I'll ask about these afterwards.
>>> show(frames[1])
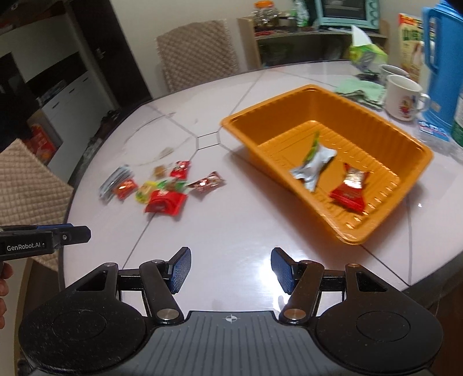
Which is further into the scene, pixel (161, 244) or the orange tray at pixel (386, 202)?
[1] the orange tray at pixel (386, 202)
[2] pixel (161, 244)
2
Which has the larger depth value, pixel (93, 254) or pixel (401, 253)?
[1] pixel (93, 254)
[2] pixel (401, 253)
1
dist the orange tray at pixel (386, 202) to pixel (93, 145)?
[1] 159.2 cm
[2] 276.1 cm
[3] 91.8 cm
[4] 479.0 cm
2
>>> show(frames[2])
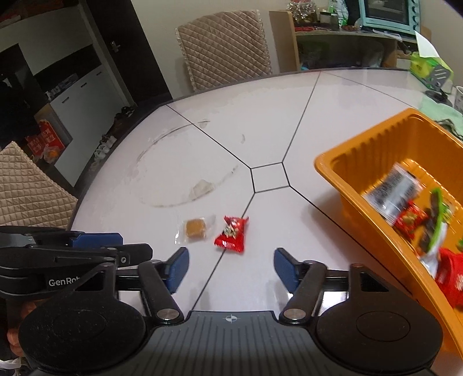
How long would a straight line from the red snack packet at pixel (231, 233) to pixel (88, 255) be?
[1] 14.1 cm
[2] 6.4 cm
1
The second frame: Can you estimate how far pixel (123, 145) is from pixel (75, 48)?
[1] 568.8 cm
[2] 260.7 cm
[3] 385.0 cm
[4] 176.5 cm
2
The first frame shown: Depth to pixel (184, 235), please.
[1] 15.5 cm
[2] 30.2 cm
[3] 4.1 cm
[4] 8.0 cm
2
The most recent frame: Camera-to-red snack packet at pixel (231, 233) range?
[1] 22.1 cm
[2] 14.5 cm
1
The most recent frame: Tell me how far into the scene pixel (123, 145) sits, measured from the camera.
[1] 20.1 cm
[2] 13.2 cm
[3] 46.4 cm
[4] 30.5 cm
3
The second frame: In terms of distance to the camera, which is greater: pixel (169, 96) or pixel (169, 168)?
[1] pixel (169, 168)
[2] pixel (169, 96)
2
